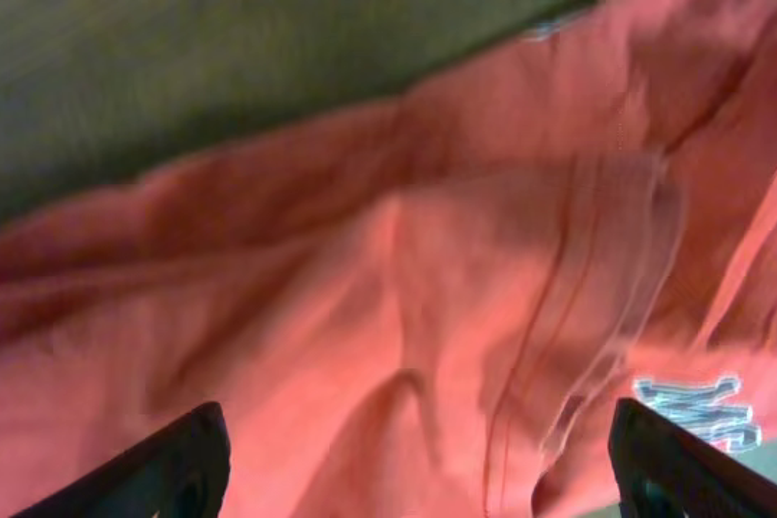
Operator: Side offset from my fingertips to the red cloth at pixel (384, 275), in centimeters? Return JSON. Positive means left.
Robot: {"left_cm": 1.2}
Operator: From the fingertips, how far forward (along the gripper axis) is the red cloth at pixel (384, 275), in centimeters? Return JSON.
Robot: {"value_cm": 7.1}
